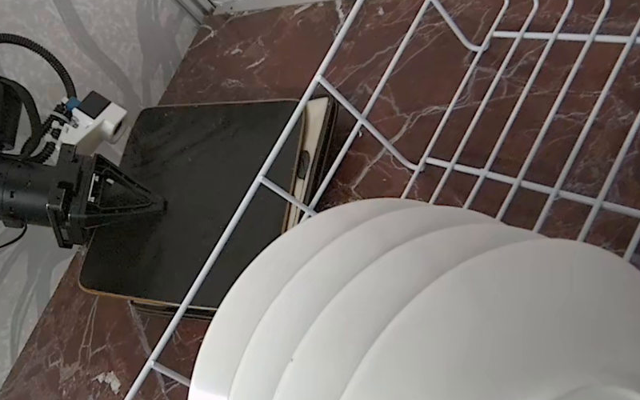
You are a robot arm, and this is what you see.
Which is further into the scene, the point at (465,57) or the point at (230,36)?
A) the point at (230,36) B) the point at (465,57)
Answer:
A)
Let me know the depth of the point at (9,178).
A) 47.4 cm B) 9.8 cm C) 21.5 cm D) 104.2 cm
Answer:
A)
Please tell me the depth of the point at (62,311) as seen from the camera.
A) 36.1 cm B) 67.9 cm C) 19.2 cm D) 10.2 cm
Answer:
B)
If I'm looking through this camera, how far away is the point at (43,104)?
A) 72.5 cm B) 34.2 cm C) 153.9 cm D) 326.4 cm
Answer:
A)
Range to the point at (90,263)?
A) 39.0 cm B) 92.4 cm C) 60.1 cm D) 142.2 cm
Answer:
C)
